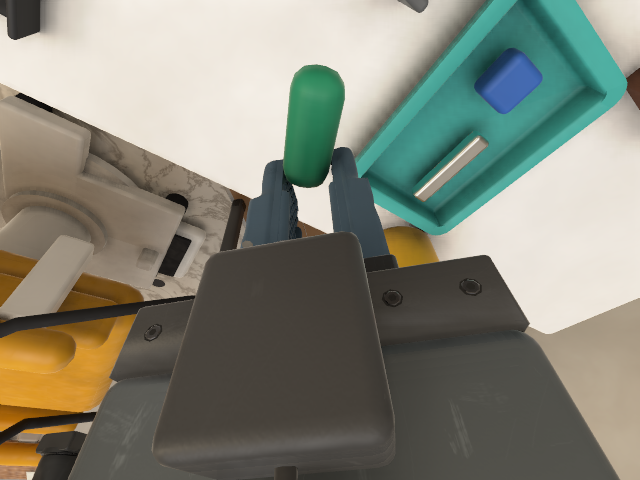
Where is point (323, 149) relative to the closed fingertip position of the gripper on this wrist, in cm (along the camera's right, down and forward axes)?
(0.5, -0.5, -3.1)

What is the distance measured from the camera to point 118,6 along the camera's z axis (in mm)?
206

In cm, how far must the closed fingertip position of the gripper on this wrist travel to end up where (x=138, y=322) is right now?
10.4

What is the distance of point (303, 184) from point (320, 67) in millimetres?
47

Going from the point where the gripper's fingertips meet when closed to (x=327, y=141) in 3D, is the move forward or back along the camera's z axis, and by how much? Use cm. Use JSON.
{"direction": "back", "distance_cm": 3.3}

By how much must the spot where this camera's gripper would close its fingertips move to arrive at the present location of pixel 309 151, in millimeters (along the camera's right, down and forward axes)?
(-1, -4, -32)

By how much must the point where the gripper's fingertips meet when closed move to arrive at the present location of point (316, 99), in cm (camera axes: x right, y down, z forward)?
(0.3, -1.9, -4.6)

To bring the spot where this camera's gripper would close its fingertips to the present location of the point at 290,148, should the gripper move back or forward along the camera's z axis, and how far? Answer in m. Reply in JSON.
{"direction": "back", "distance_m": 0.030}

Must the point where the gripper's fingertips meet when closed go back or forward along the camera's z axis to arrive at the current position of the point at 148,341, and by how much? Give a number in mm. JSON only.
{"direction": "back", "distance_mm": 81}

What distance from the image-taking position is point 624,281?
1.576 ft

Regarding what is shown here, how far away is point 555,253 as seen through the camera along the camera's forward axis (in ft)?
1.382

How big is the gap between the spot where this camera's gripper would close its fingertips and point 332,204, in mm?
45

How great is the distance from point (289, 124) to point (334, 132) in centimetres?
1.9

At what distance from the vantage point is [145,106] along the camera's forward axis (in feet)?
0.833

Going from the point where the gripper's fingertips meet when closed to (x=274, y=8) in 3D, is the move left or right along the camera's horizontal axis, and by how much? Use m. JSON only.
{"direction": "left", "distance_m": 0.029}

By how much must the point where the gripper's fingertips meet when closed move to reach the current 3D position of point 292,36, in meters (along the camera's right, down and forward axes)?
(-0.017, -0.121, 0.068)

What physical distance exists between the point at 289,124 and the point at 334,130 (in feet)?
0.061

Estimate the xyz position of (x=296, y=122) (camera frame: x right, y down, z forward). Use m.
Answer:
(-0.009, -0.046, 0.116)

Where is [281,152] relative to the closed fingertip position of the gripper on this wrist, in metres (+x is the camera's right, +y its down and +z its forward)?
(-0.034, -0.053, 0.135)

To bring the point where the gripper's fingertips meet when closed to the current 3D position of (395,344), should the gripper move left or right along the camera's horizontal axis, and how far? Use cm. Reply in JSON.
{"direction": "right", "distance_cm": 2.0}
